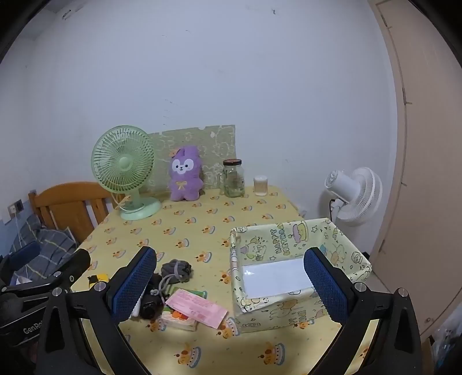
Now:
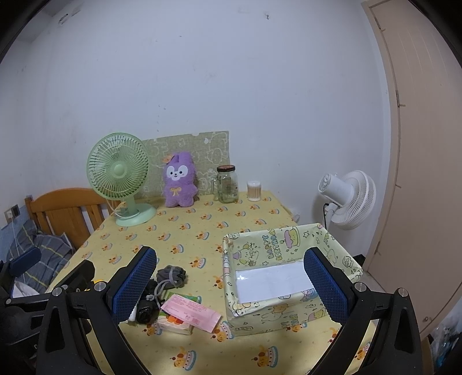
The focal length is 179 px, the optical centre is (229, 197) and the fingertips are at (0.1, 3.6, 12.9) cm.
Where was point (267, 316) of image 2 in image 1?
[276, 312]
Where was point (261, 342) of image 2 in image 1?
[268, 339]
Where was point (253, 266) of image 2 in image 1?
[260, 261]
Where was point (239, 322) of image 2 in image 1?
[247, 318]
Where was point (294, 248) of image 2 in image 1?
[302, 243]
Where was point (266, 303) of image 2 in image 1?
[276, 298]
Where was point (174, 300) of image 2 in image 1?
[179, 295]
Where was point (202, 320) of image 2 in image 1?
[208, 316]
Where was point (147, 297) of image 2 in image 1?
[151, 292]
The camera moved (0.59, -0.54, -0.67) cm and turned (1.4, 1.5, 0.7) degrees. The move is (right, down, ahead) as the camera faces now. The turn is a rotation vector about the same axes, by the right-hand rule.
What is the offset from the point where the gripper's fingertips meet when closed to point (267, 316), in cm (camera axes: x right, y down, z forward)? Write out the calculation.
Match in image 1: (276, 312)
Lens distortion: too large to triangulate
Estimated depth ≈ 18.5 cm
Right of the camera ≈ 4.8 cm
Down from the camera ≈ 15.0 cm
From the fingertips = (right, down, depth) − fingertips = (4.8, 15.0, 18.5) − (0.1, 3.6, 12.9) = (4.7, 11.4, 5.6) cm
Between the fingers? no
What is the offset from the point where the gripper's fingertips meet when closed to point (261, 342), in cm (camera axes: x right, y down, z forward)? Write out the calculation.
Match in image 1: (268, 339)
Lens distortion: too large to triangulate
Estimated depth ≈ 19.6 cm
Right of the camera ≈ 4.7 cm
Down from the camera ≈ 21.5 cm
From the fingertips = (right, down, depth) − fingertips = (4.7, 21.5, 19.6) − (0.1, 3.6, 12.9) = (4.6, 17.9, 6.7) cm
Between the fingers? no
